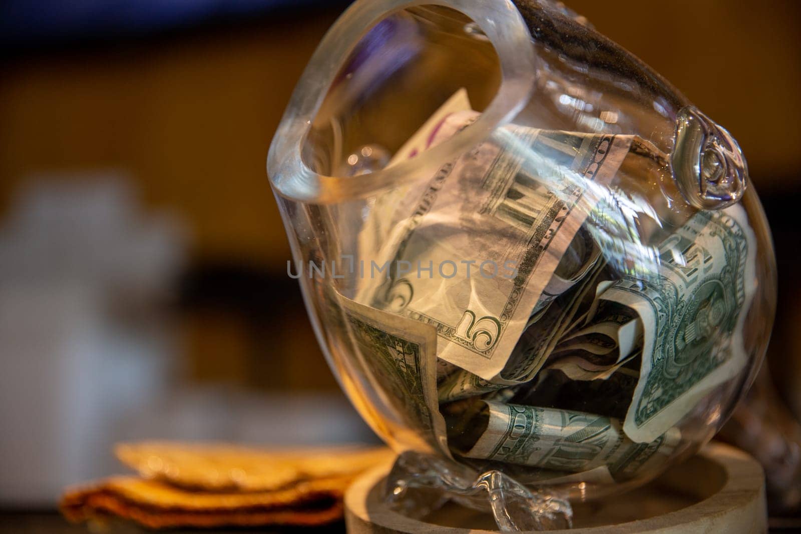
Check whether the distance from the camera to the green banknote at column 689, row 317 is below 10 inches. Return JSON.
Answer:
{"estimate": false}
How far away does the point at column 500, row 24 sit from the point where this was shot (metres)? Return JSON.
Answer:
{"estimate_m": 0.308}
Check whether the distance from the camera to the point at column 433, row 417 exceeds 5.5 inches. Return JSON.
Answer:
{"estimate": true}
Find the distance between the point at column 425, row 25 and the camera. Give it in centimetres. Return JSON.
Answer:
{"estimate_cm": 36.3}
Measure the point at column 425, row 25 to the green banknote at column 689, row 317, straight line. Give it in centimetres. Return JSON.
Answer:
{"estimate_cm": 13.2}
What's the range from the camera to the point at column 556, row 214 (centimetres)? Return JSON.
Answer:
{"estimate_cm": 31.4}
